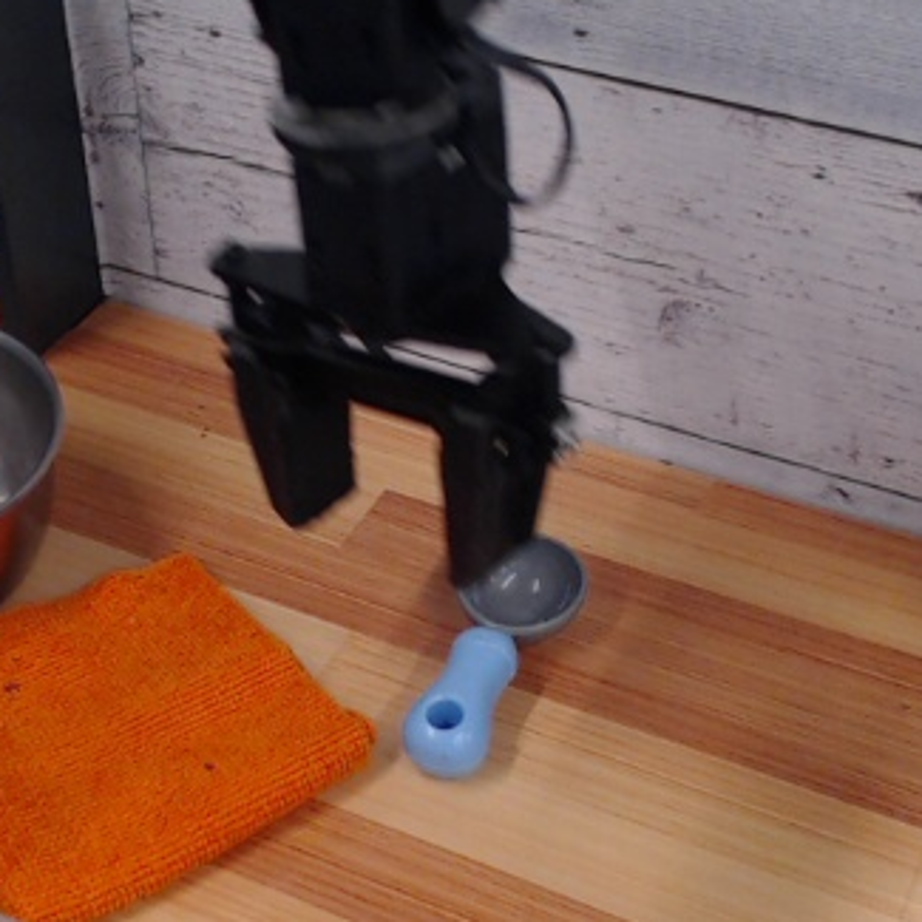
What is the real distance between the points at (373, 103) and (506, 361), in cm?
6.4
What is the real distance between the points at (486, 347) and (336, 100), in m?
0.061
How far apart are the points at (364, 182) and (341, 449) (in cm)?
9.5
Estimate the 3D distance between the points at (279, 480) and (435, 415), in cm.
6.4
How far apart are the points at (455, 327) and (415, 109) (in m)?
0.047
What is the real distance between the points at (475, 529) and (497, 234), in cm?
7.0
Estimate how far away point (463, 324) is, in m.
0.382
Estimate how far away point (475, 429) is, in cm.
38.2
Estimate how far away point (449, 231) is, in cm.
39.0
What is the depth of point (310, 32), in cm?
35.6
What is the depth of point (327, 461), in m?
0.448
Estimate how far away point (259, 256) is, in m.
0.422
